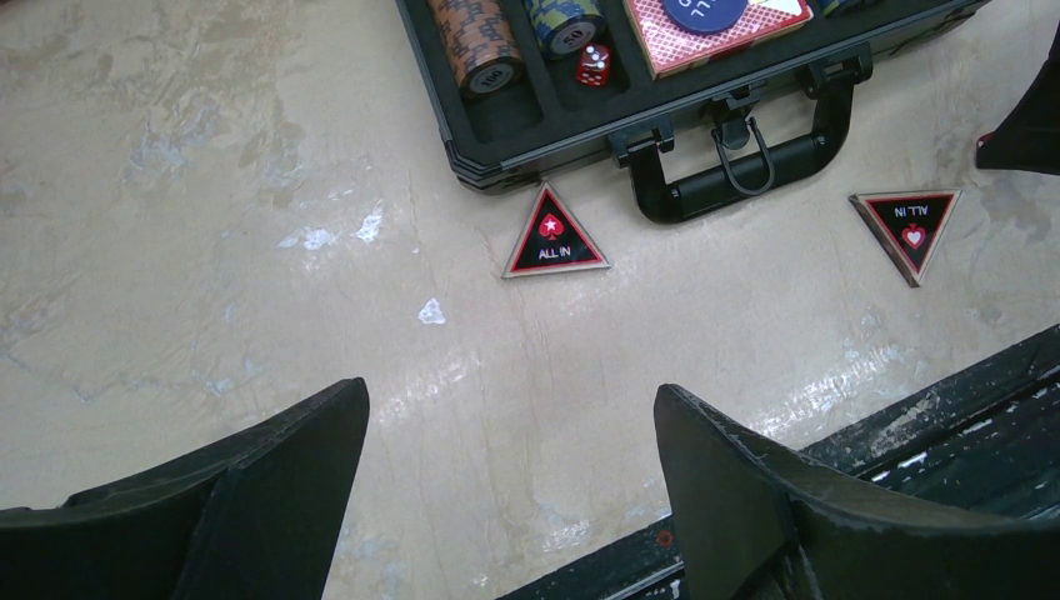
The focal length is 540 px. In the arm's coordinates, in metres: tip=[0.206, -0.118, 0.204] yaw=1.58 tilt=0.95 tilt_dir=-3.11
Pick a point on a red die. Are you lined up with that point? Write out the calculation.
Red die: at (594, 68)
Spot straight below the gripper: (536, 374)
Gap right in the picture ~ 0.035 m
Gap up in the picture ~ 0.175 m
Picture right, in the arm's axes = (cos(yaw), sin(yaw)) = (cos(1.58), sin(1.58)) = (-0.009, 1.000)
Picture up, in the arm's axes = (-sin(yaw), cos(yaw)) = (-1.000, -0.009)
Move = gap right * picture right + gap up * picture up = 0.035 * (-0.009, 1.000) + 0.175 * (-1.000, -0.009) = (-0.175, 0.033) m
Target = tip + move = (0.206, -0.118) + (-0.175, 0.033) = (0.031, -0.085) m
Distance to move = sqrt((-0.175)**2 + 0.033**2) = 0.178 m
Lined up (within 0.02 m)? 0.178 >= 0.02, so no
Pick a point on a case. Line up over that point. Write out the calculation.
Case: at (554, 124)
Spot straight below the gripper: (536, 374)
Gap right in the picture ~ 0.012 m
Gap up in the picture ~ 0.140 m
Picture right, in the arm's axes = (cos(yaw), sin(yaw)) = (cos(1.58), sin(1.58)) = (-0.009, 1.000)
Picture up, in the arm's axes = (-sin(yaw), cos(yaw)) = (-1.000, -0.009)
Move = gap right * picture right + gap up * picture up = 0.012 * (-0.009, 1.000) + 0.140 * (-1.000, -0.009) = (-0.140, 0.011) m
Target = tip + move = (0.206, -0.118) + (-0.140, 0.011) = (0.066, -0.107) m
Distance to move = sqrt((-0.140)**2 + 0.011**2) = 0.140 m
Lined up already (within 0.02 m)? 0.140 >= 0.02, so no
